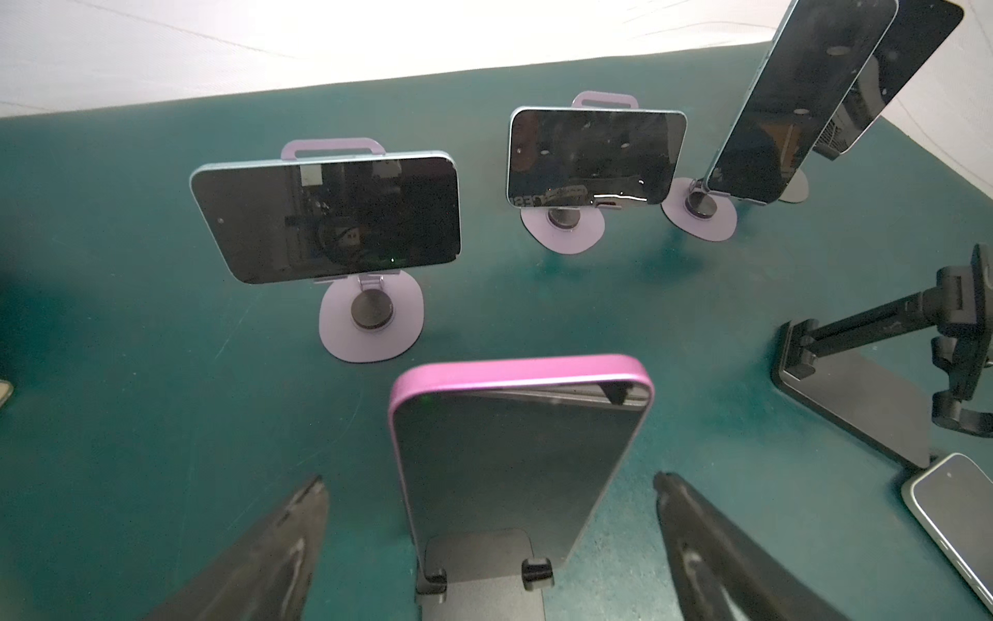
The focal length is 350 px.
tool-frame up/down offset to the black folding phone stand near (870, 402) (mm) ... down by 114
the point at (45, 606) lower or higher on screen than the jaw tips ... lower
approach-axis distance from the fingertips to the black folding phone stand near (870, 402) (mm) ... 155
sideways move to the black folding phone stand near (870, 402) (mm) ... right by 316
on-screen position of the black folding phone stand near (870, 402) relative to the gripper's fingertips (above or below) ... above
